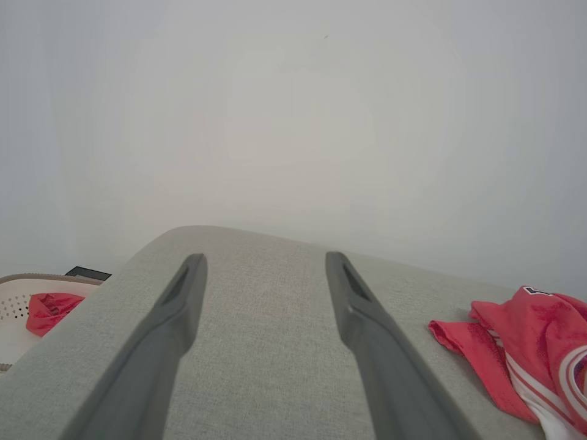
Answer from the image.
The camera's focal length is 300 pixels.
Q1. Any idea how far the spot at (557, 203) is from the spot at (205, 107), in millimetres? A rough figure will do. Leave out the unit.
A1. 758

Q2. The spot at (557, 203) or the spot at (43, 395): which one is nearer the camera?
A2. spot at (43, 395)

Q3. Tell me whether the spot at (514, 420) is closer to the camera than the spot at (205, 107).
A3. yes

